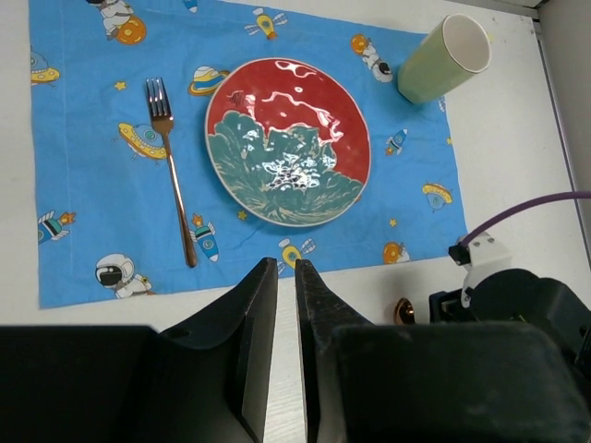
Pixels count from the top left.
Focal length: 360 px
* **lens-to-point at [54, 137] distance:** 36 cm
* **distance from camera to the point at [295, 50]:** 49 cm
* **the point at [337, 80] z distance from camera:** 51 cm
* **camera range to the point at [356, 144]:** 48 cm
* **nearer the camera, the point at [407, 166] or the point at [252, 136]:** The point at [252, 136]
